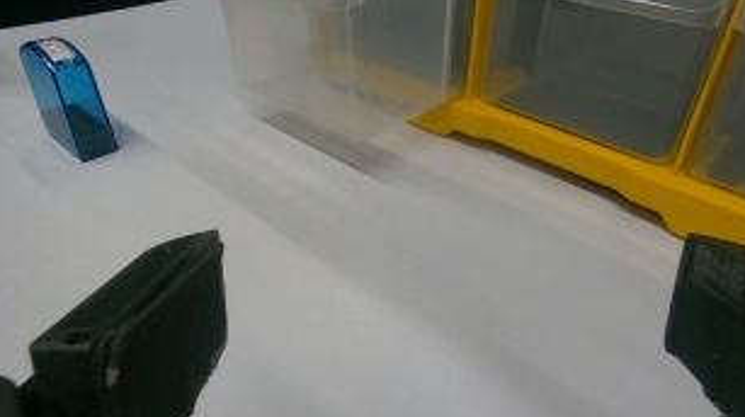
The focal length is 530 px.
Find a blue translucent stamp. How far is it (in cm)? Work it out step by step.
Pixel: (59, 71)
Edge pixels: (47, 40), (89, 159)
Span in the image = sqrt((89 - 47)^2 + (159 - 40)^2) = 126 px
Real span ≈ 6.4 cm
Depth = focal length * real span / span in the image = 530 * 6.4 / 126 = 26.9 cm
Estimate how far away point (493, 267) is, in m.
0.230
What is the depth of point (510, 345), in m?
0.195
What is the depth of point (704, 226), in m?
0.238
